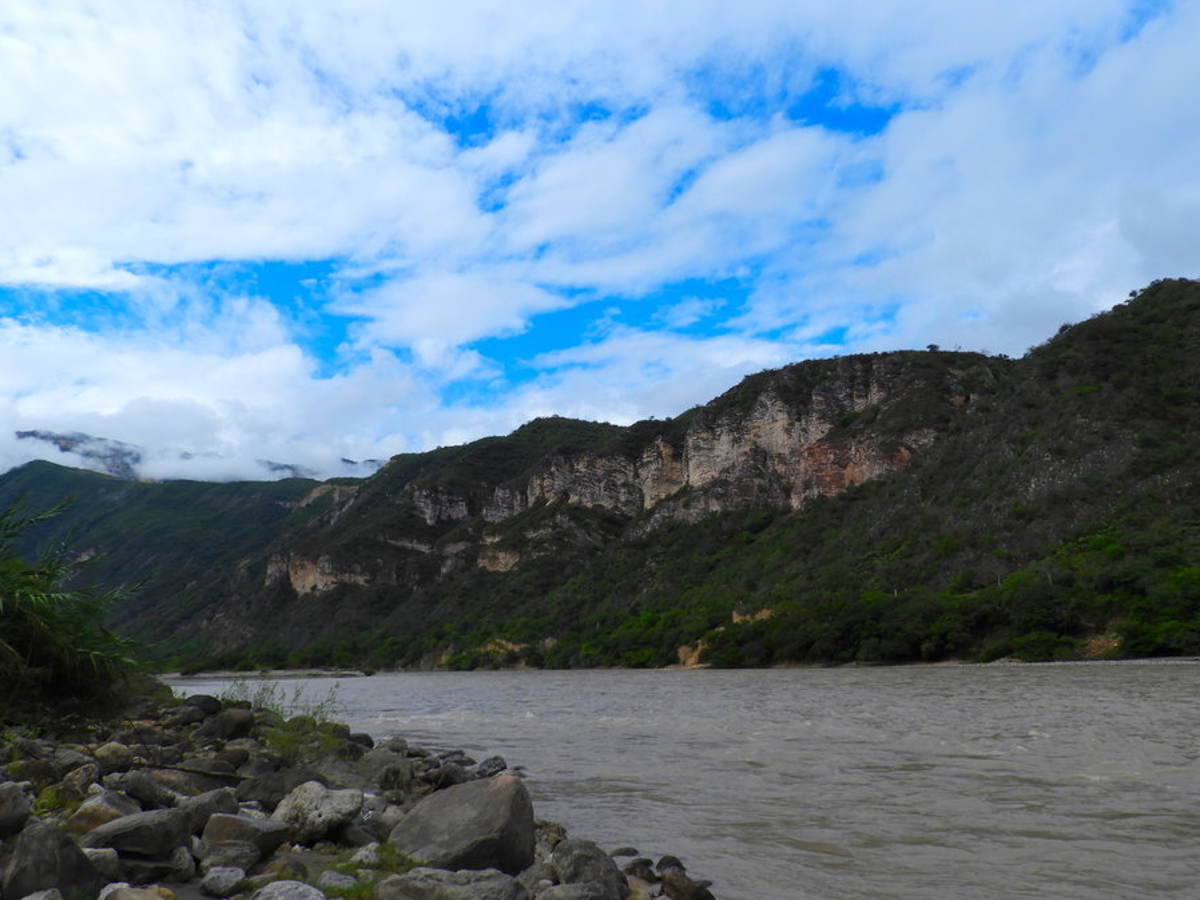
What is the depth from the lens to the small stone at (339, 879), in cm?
652.7
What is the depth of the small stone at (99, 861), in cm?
603.1
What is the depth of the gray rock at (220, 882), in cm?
635.9
